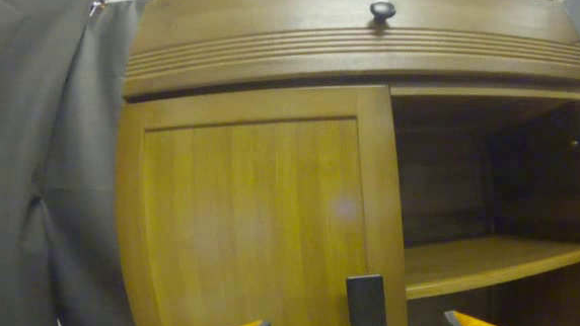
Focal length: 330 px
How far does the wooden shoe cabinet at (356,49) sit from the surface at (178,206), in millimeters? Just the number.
257
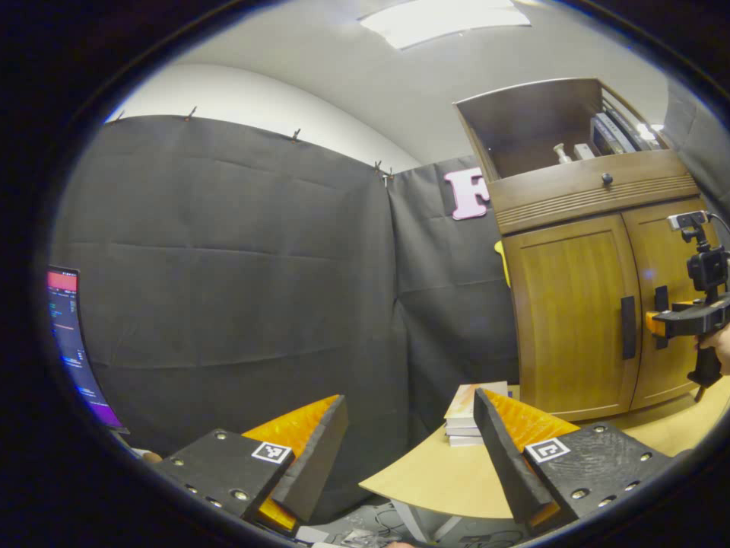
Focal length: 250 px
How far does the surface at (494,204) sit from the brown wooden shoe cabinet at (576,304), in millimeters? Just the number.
299
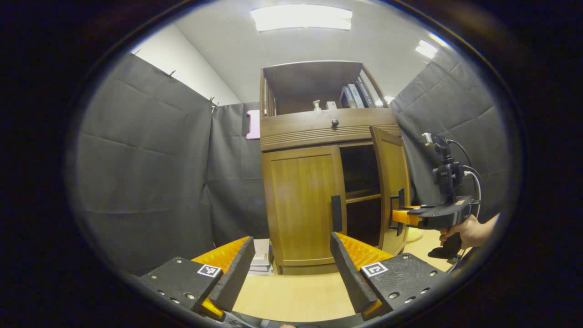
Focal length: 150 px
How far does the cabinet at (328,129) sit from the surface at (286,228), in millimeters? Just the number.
451
